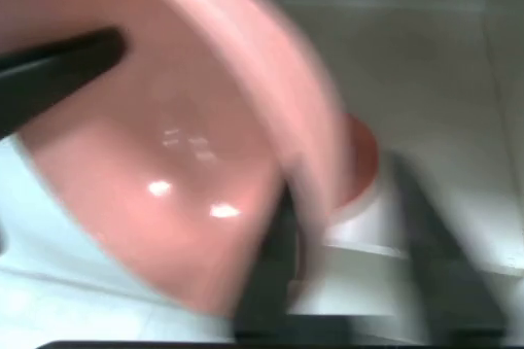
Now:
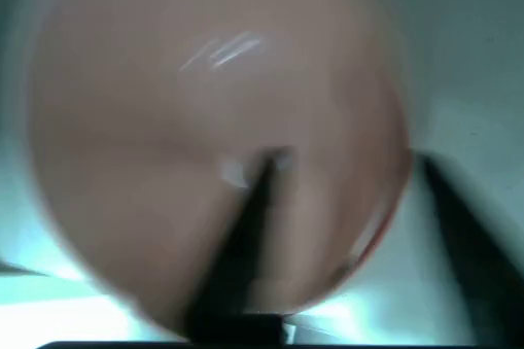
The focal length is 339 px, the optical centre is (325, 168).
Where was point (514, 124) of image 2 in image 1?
[427, 164]
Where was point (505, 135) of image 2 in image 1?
[424, 168]
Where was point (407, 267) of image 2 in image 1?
[380, 211]
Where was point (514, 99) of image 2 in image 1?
[427, 155]
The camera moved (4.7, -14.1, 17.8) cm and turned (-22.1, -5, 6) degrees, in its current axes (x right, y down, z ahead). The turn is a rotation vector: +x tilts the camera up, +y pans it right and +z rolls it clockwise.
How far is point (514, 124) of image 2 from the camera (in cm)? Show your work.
Match in image 1: (427, 164)
Lens distortion: small
Corrected for the turn = (427, 164) rotated by (22.1, 5, -6) degrees = (463, 9)
Disparity in y = 9 - 124 = -115 px
Pixels from centre = 9 - 168 = -159 px
Depth = (focal length · move down - pixels from centre · move ahead) / disparity = (339 · (-14.1) - (-159) · 17.8) / (-115) = (-4779.9 - (-2830.2)) / (-115) = -1949.7 / (-115) = 17.0 cm
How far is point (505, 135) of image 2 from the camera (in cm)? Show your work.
Match in image 1: (424, 168)
Lens distortion: small
Corrected for the turn = (424, 168) rotated by (22.1, 5, -6) degrees = (460, 14)
Disparity in y = 14 - 135 = -121 px
Pixels from centre = 14 - 168 = -154 px
Depth = (focal length · move down - pixels from centre · move ahead) / disparity = (339 · (-14.1) - (-154) · 17.8) / (-121) = (-4779.9 - (-2741.2)) / (-121) = -2038.7 / (-121) = 16.8 cm
